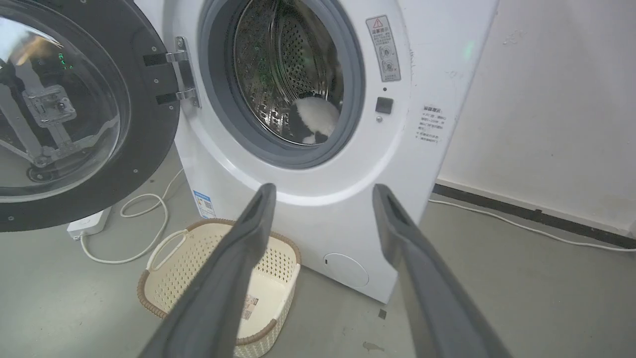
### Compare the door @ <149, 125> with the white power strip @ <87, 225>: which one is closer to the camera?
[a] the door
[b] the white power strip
a

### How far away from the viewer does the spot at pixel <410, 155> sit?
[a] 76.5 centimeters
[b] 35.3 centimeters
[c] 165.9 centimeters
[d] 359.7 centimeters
b

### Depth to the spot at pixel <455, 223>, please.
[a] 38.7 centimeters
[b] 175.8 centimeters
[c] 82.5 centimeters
c

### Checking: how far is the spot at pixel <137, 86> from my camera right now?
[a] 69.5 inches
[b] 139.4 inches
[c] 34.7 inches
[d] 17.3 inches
d

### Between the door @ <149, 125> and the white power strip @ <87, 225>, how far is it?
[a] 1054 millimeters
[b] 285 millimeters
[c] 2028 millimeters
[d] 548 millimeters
d

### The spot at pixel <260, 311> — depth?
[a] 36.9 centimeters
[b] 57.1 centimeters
b

